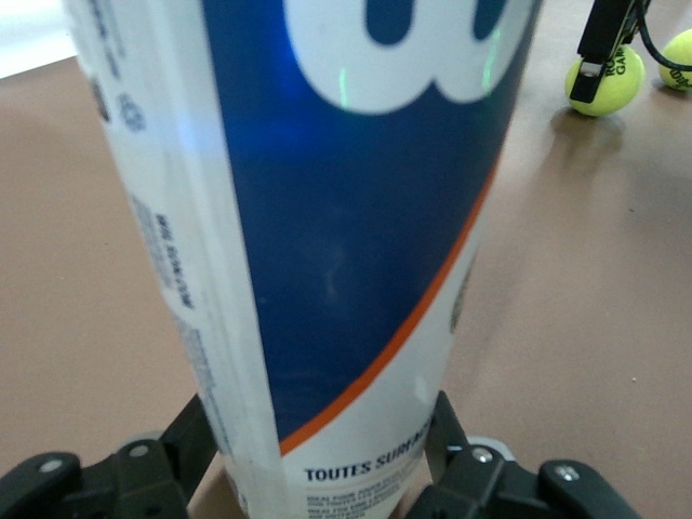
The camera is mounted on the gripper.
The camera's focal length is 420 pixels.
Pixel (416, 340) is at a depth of 8.0 centimeters.
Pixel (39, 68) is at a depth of 41.2 centimeters.
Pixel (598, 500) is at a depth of 9.3 centimeters.
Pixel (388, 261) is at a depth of 6.3 centimeters.
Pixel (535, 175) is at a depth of 34.9 centimeters.
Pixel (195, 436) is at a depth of 12.9 centimeters.
